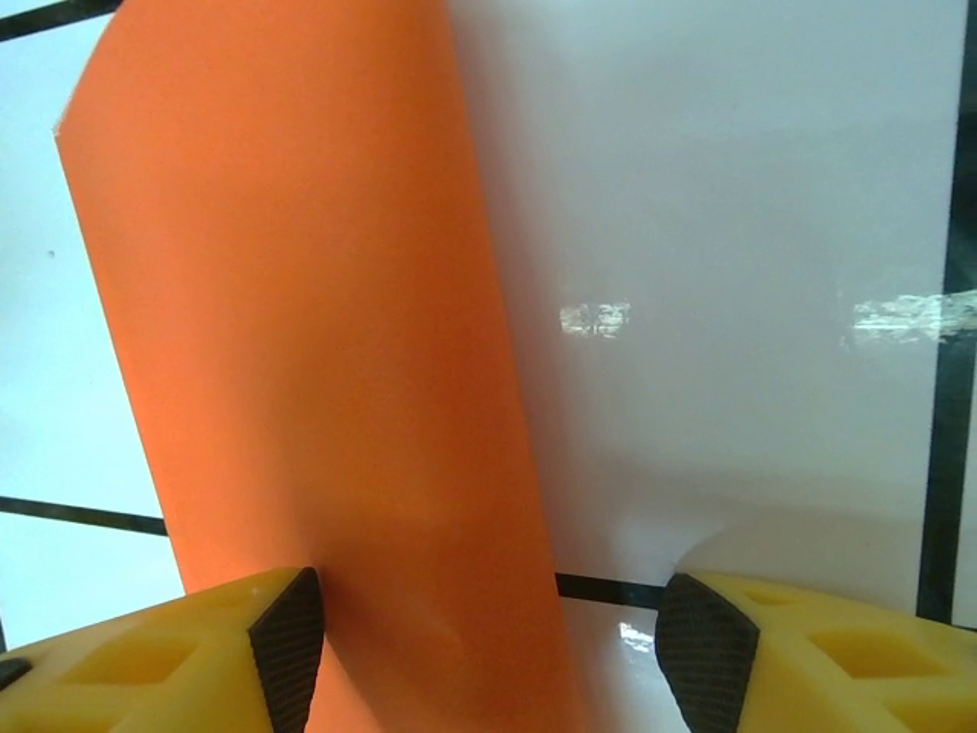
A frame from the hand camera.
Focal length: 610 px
In this picture, the sheet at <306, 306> is left of the gripper or right? Tell me briefly.
Left for the sheet.
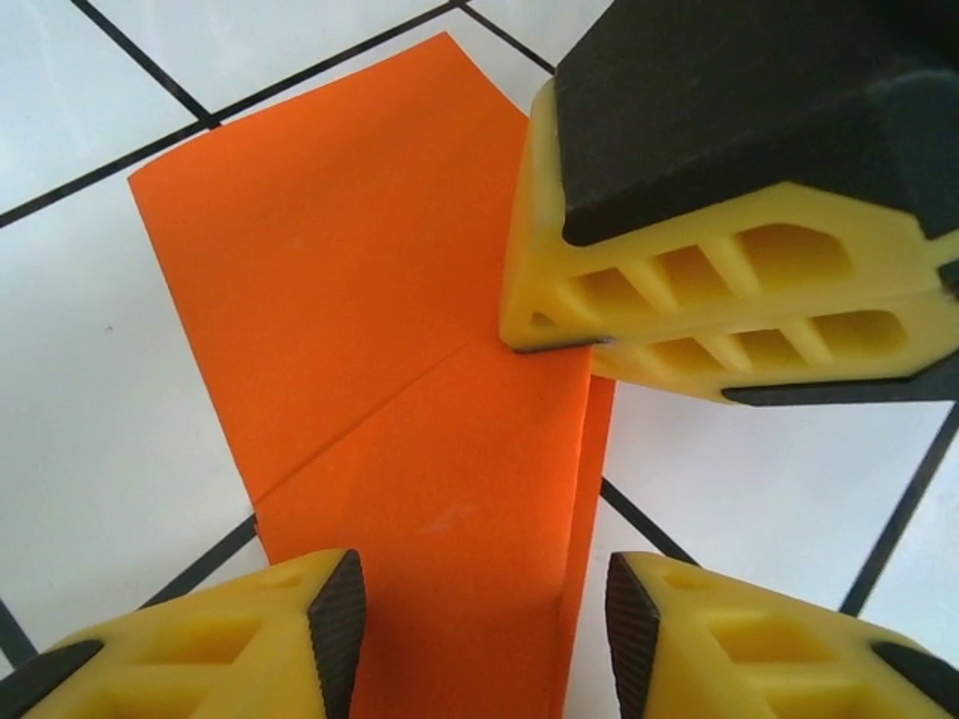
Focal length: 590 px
In this picture, the paper at <391, 300> is left of the gripper or right? Tell me briefly.
Left for the paper at <391, 300>.
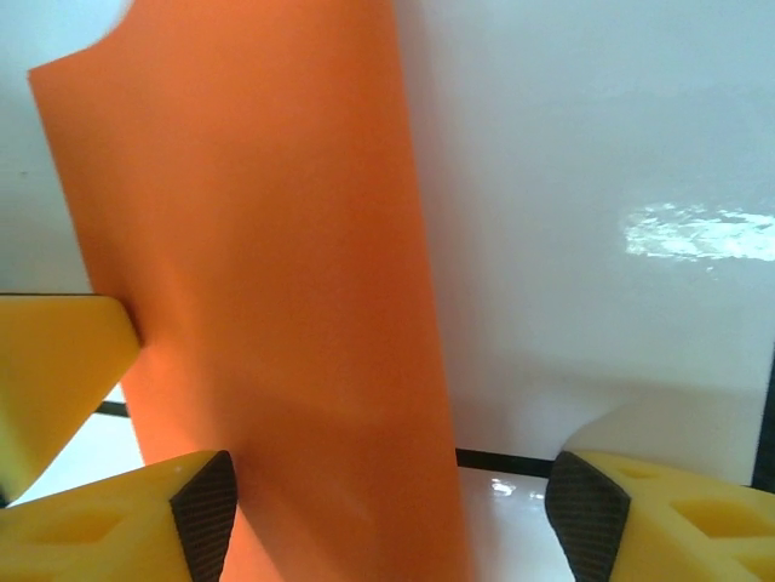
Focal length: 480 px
In this picture, the paper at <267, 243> is left of the gripper or right? Tell me briefly.
Left for the paper.
